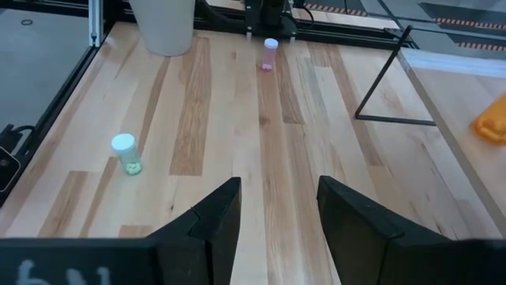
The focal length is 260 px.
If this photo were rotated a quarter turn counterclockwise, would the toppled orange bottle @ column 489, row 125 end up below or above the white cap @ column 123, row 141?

above

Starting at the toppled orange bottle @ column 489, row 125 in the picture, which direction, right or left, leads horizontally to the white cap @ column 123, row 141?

left

